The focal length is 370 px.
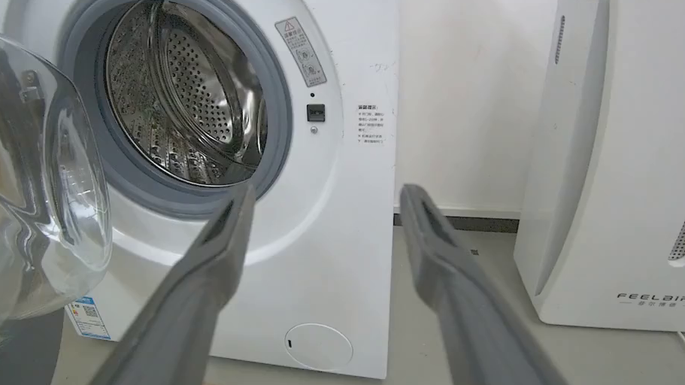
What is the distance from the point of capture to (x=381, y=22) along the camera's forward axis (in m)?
0.373

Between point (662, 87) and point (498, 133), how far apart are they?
1.361 ft

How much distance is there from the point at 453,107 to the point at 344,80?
1.859 ft

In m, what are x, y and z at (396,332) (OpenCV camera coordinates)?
(0.107, 0.278, 0.754)

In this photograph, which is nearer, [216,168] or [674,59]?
[674,59]

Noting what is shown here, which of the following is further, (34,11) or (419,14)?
(419,14)

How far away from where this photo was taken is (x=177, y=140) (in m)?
0.848

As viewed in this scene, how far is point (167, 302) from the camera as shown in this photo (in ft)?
0.232

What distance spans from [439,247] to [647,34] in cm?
58.5

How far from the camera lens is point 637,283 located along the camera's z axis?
668 millimetres

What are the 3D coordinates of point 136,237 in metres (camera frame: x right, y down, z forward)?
(-0.334, 0.074, 0.582)

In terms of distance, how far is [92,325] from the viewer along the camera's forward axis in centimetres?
68.0

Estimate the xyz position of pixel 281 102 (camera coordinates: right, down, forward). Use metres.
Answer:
(-0.075, -0.111, 0.446)

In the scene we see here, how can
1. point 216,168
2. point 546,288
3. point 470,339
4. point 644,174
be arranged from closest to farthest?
1. point 470,339
2. point 644,174
3. point 546,288
4. point 216,168

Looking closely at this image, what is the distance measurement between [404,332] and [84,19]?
2.437 feet

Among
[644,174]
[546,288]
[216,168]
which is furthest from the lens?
[216,168]

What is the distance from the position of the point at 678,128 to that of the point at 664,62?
0.328 ft

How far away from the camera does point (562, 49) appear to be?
2.037 feet

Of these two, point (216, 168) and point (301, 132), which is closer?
point (301, 132)

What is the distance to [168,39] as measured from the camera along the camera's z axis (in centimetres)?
80.3

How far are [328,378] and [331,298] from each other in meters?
0.198

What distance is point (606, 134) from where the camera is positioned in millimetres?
546

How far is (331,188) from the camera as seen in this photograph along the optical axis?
47.6cm
